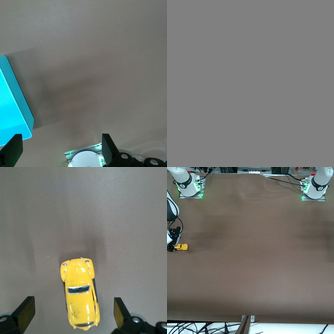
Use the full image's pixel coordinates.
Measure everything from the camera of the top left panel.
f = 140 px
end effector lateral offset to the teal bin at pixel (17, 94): Left 18.8 centimeters.
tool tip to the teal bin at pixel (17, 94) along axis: 33.4 centimeters.
